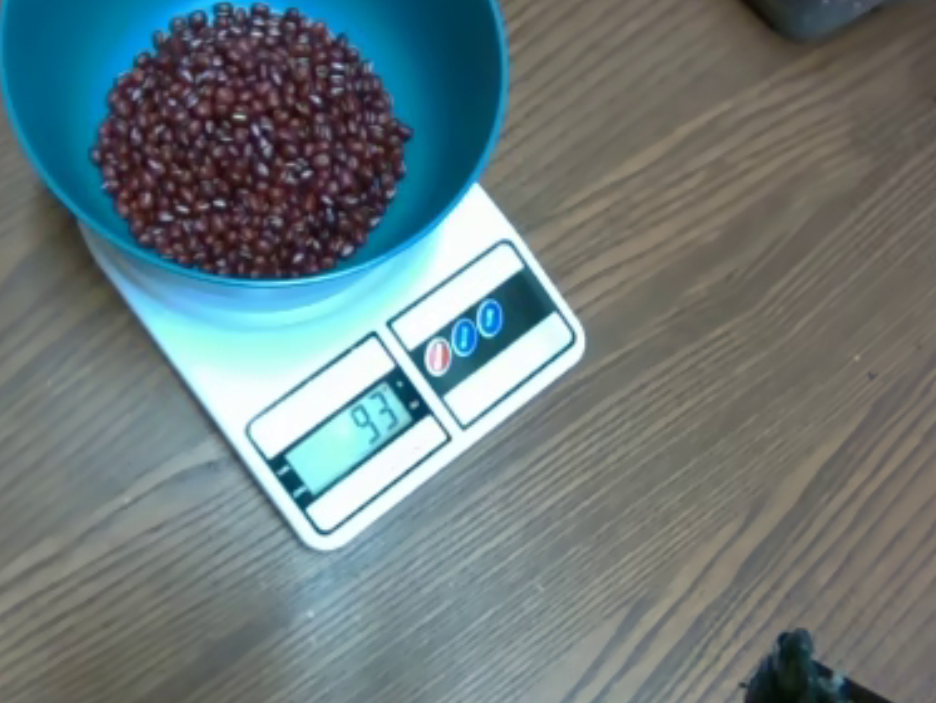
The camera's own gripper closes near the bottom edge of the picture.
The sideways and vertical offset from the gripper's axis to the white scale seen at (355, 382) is 0.007 m to the left and 0.066 m down.
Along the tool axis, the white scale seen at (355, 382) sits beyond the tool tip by 0.229 m.
